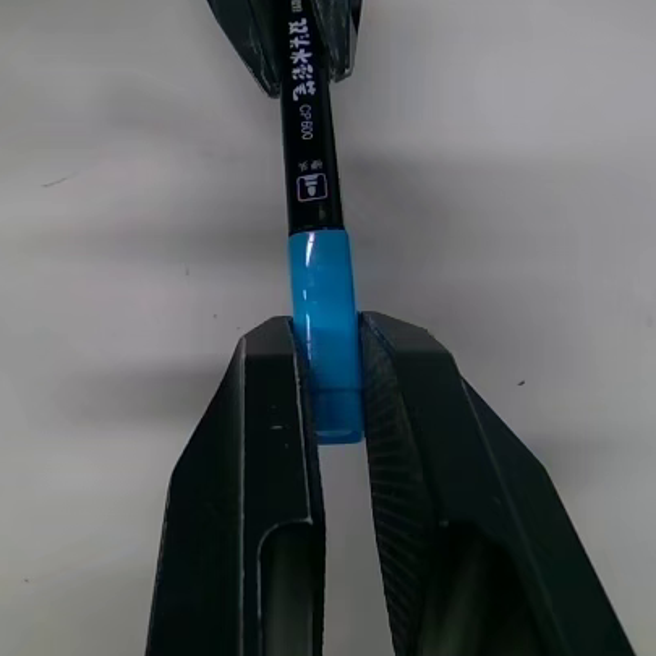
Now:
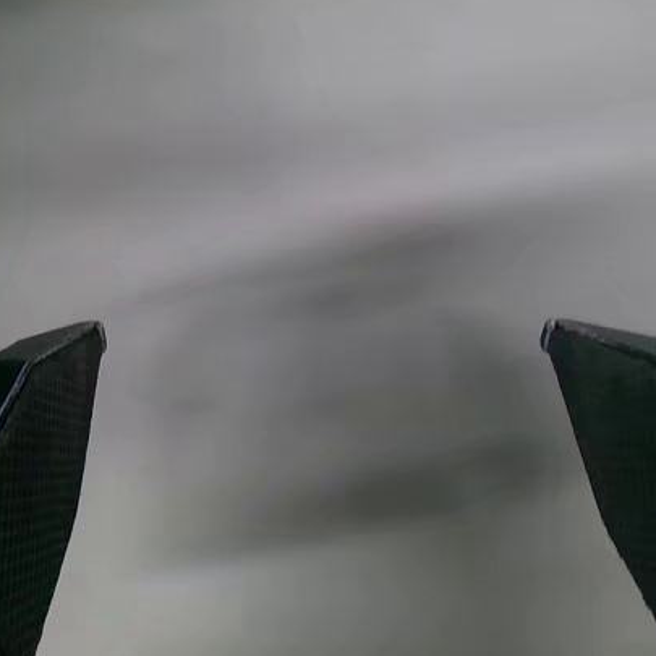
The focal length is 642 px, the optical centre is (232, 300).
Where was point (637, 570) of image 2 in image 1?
on the gripper
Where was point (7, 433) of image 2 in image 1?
on the gripper
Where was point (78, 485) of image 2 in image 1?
on the gripper
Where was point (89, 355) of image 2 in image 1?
on the gripper
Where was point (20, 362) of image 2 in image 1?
on the gripper
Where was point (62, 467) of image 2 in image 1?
on the gripper
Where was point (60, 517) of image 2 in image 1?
on the gripper
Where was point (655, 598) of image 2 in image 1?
on the gripper
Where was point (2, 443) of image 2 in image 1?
on the gripper
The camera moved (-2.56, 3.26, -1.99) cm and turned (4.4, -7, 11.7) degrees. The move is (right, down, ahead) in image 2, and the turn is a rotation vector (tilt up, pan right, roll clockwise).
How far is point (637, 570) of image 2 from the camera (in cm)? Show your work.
In image 1: it moves with the camera, so can't triangulate
Depth by eye ~ 7.9 cm
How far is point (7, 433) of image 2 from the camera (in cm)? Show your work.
In image 1: it moves with the camera, so can't triangulate
Depth by eye ~ 6.6 cm
